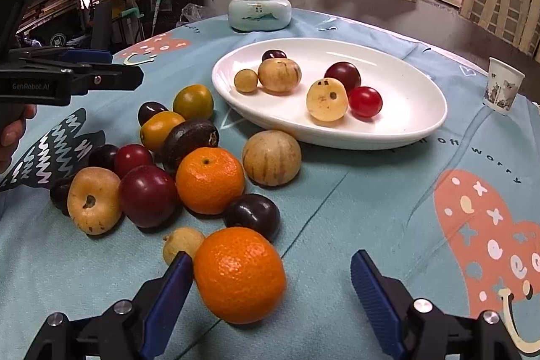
> The apple at <147, 192> is the target. Which way does the small tan fruit at <271, 156> have to move in the image to reach it, right or left?
left
> Depth relative to the camera, the orange at <240, 277> vs the small tan fruit at <271, 156>: closer or farther?
closer
> Toward the small tan fruit at <271, 156>, how far does the white oval plate at <415, 105> need to go in each camera direction: left/right, up/down, forward/back? Roughly is fine.
left 0.16 m, down 0.07 m and back 0.09 m
> To end up at the white oval plate at <415, 105>, does the apple at <147, 192> have to move farther from the camera or closer to it?
farther
> Considering only the vertical axis of the image, is the white oval plate at <415, 105> down or up from the apple at <147, 192>?
up
> To get to the orange at <240, 277>, must the white oval plate at <415, 105> move right or left in the picture?
left
> To reach the small tan fruit at <271, 156> in this image, which way should the orange at <240, 277> go vertically?
up
